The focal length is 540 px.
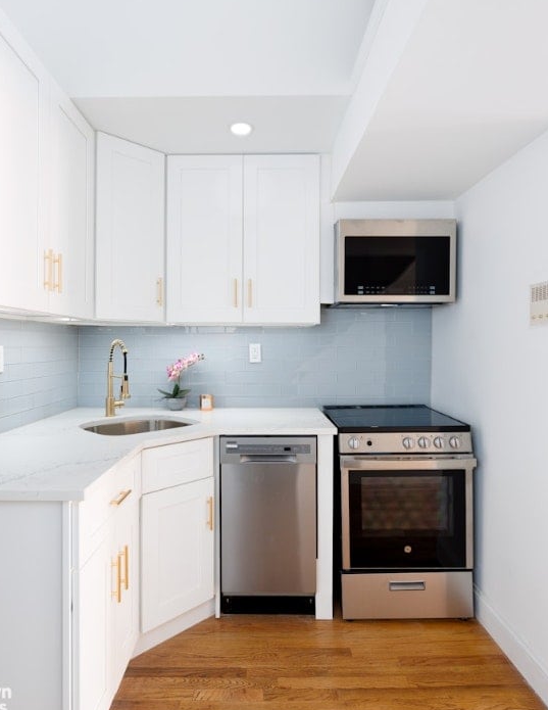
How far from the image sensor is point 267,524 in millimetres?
2569

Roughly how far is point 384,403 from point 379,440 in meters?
0.73

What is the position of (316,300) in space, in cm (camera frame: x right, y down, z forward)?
(23, -29, 290)

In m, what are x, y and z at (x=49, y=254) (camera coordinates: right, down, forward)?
(-0.86, -0.38, 2.05)

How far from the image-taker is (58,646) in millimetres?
1521

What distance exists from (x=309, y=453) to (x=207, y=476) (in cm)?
49

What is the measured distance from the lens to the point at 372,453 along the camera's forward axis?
8.46ft

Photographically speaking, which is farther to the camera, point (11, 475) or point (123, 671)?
point (123, 671)

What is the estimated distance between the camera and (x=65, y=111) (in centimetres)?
218

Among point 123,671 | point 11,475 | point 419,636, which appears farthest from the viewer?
point 419,636

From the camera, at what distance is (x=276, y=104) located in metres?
2.30

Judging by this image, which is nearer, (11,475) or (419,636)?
(11,475)

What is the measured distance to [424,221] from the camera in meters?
2.84

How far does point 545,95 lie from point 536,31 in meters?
0.41

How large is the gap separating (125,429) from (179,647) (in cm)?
110

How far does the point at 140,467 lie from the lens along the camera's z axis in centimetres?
222

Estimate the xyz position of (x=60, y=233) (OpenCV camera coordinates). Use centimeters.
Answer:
(-87, -49, 218)

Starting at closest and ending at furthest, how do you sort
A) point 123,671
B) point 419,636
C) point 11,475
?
point 11,475, point 123,671, point 419,636

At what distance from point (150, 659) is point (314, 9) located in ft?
9.06

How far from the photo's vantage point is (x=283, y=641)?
241 cm

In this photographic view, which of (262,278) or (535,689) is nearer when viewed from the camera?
(535,689)

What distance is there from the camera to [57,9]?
7.18ft

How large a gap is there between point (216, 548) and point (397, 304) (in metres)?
1.57
